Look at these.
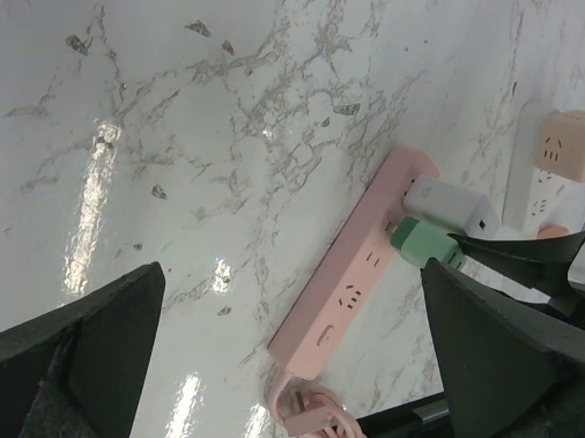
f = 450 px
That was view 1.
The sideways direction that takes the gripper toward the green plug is right.
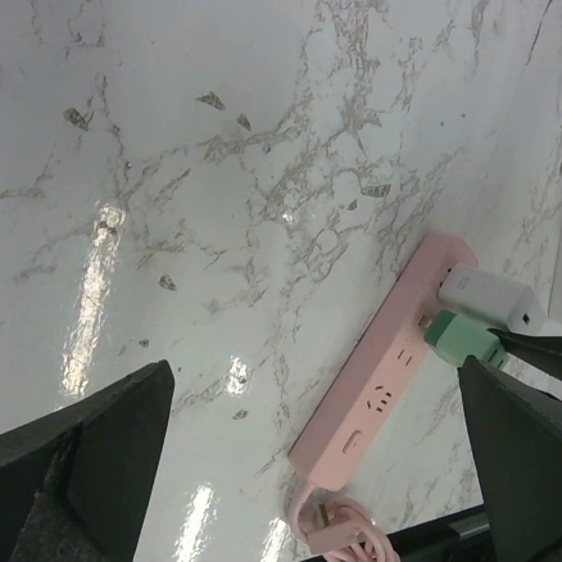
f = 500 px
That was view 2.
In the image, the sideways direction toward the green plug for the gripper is right.
